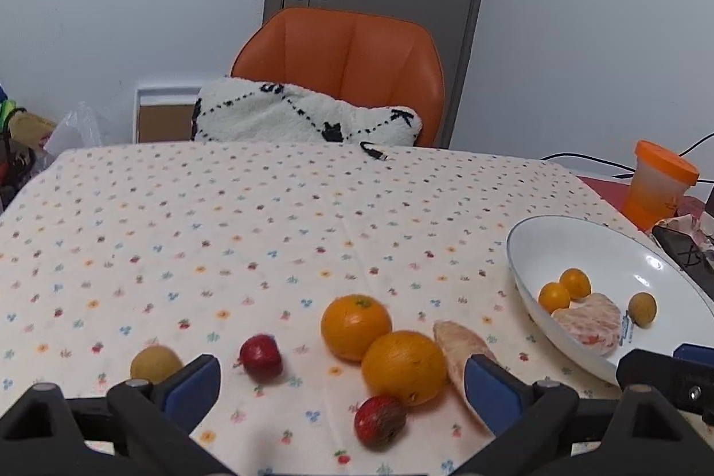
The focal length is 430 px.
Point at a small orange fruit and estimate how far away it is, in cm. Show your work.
Position in the image: (353, 322)
Endpoints: (328, 348), (377, 301)
Size in pixels = √((377 − 328)² + (348 − 301)²) = 68 px
Real size ≈ 3.8 cm
Depth = focal length × real size / size in pixels = 430 × 3.8 / 68 = 24.0 cm
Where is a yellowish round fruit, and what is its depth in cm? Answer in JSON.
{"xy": [573, 278], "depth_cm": 30.4}
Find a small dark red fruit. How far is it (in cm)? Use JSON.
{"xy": [378, 418], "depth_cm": 18.8}
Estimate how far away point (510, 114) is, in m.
1.45
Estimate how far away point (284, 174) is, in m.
0.44
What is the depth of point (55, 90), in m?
1.34
